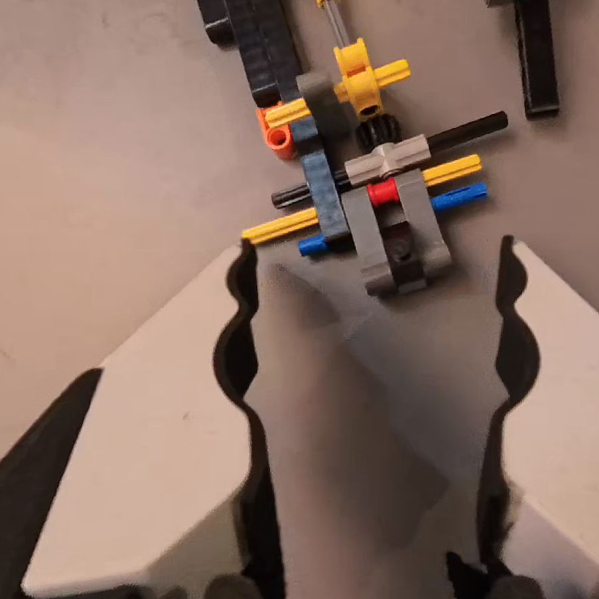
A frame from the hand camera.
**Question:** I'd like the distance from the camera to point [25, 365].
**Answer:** around 177 millimetres

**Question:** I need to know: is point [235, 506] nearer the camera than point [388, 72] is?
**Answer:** yes

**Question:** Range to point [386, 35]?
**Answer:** around 163 millimetres

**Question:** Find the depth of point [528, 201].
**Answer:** around 151 millimetres

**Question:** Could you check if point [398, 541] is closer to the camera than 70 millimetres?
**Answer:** no

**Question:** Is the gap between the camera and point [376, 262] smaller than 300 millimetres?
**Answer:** yes

